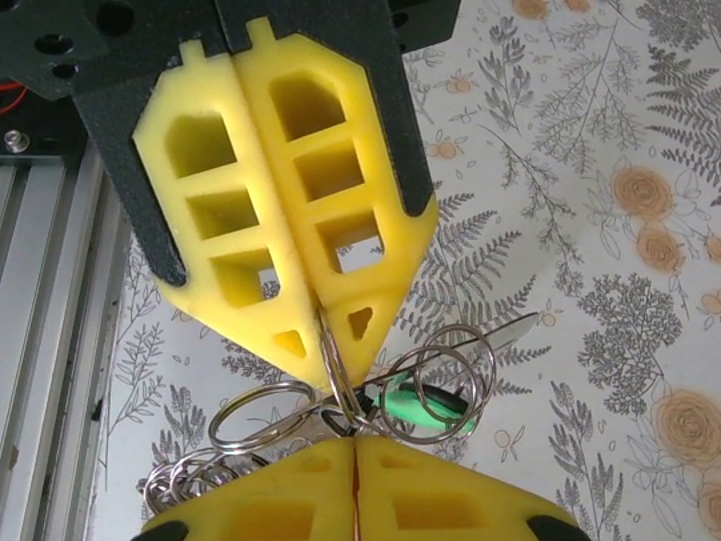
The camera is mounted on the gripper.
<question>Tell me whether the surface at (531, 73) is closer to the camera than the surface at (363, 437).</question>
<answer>no</answer>
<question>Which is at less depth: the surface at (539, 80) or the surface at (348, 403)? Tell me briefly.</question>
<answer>The surface at (348, 403), it seems.</answer>
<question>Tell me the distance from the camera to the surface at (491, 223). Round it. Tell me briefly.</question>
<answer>0.32 m or so.</answer>
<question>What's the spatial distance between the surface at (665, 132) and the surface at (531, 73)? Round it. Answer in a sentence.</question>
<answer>The distance is about 0.10 m.</answer>
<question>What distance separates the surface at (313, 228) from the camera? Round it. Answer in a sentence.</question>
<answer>The depth is 0.09 m.</answer>
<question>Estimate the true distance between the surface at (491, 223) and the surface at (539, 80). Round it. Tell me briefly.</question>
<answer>Somewhere around 0.13 m.</answer>
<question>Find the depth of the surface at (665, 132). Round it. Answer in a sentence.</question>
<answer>That's 0.36 m.</answer>
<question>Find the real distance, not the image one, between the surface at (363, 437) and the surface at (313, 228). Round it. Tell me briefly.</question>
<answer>roughly 0.04 m</answer>
